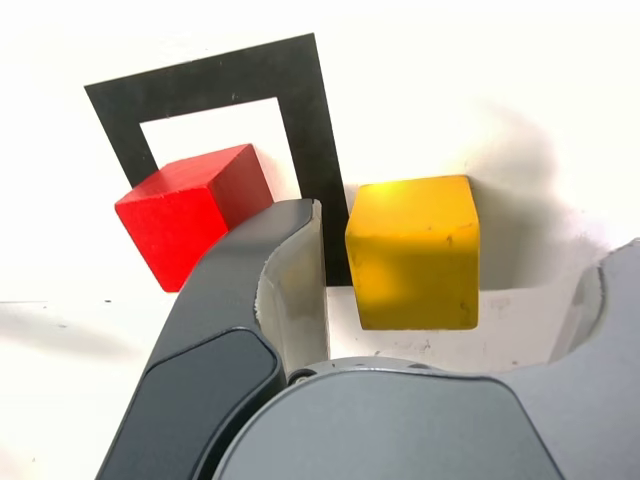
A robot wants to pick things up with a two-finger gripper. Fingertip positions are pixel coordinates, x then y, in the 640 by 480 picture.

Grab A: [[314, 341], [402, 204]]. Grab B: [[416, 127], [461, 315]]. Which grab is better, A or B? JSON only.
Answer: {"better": "B", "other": "finger_hits_object"}

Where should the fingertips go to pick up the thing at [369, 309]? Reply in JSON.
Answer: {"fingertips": [[334, 242], [502, 230]]}

